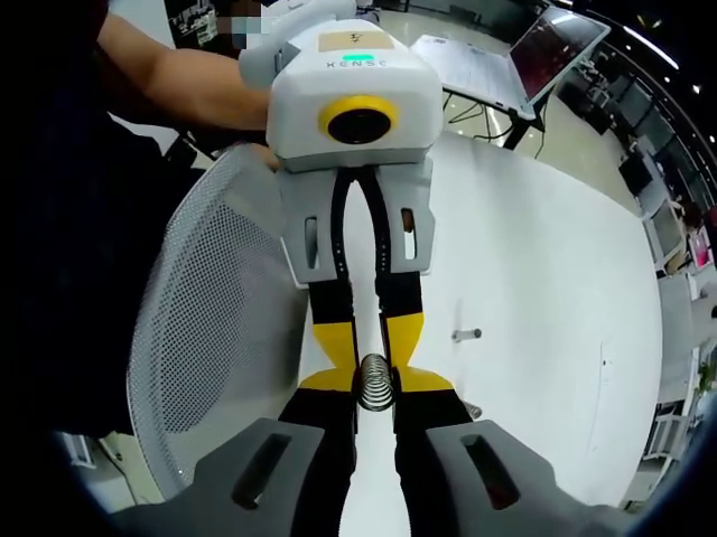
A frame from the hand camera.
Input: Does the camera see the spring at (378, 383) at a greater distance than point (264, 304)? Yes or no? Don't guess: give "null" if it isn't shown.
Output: no
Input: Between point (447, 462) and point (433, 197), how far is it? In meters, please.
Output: 0.373 metres
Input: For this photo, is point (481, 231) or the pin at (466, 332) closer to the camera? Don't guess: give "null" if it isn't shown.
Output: the pin at (466, 332)
